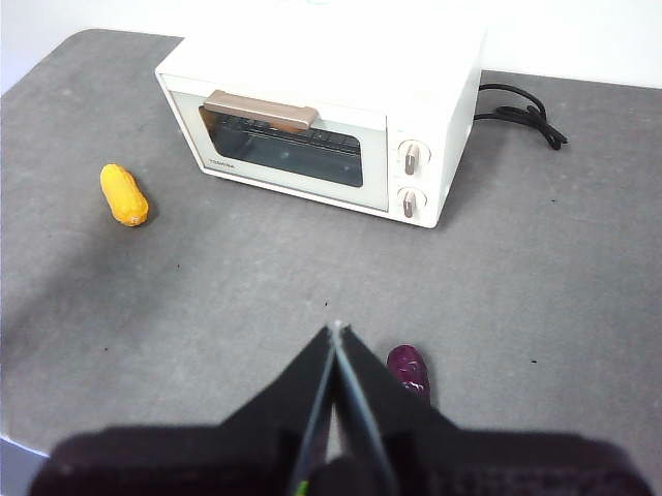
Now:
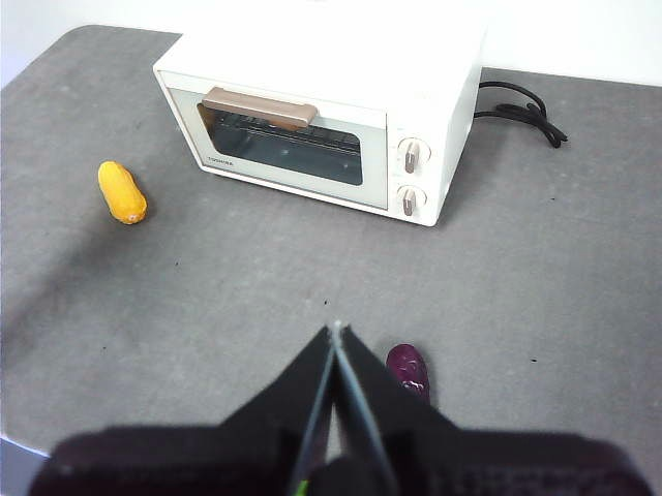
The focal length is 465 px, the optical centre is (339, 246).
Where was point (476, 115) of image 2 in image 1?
[476, 117]
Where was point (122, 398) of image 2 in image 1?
[123, 399]
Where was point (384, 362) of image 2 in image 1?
[384, 363]
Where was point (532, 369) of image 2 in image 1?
[532, 370]
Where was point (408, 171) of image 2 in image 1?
[408, 172]
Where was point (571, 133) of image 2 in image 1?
[571, 136]
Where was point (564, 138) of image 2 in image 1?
[564, 141]
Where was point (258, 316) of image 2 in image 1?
[258, 318]
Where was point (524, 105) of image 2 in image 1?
[524, 108]
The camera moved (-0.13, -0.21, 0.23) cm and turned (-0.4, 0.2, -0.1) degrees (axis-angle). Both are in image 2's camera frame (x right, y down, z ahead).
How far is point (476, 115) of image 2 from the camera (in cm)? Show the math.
Match in image 1: (476, 117)
Lens distortion: small
Corrected for the turn = (476, 117) rotated by (0.4, -0.2, 0.1) degrees = (475, 114)
Disparity in x = 475 - 476 = -1 px, too small to triangulate
Estimated depth ≈ 75.4 cm
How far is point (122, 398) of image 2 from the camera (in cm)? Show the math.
Match in image 1: (123, 399)
Lens distortion: small
Corrected for the turn = (123, 399) rotated by (0.4, -0.2, 0.1) degrees = (121, 395)
Disparity in y = 395 - 398 = -3 px, too small to triangulate
Estimated depth ≈ 53.3 cm
